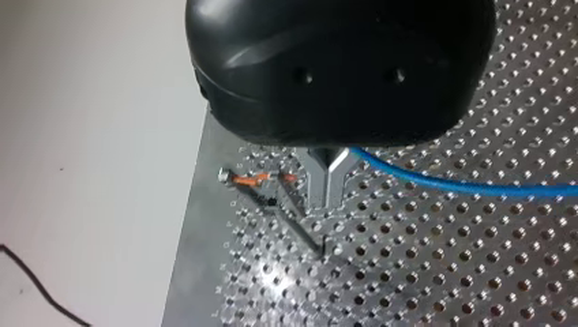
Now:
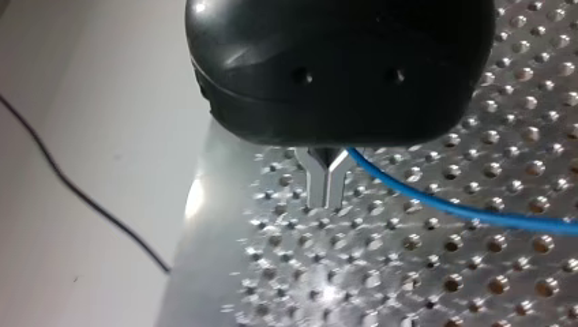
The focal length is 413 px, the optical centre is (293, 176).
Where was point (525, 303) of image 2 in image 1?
out of view
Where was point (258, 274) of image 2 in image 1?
out of view
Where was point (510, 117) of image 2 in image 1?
[399, 288]
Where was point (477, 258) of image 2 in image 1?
out of view
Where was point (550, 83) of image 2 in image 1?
[427, 264]
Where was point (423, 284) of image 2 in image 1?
out of view
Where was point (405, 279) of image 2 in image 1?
out of view
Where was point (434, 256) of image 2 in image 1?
out of view
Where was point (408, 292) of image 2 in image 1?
out of view
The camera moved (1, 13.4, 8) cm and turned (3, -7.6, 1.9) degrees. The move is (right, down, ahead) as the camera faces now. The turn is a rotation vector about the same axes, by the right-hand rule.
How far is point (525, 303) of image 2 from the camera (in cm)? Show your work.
Match in image 1: out of view, so can't triangulate
Depth ≈ 19.0 cm
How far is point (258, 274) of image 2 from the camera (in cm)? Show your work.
Match in image 1: out of view, so can't triangulate
Depth ≈ 24.7 cm
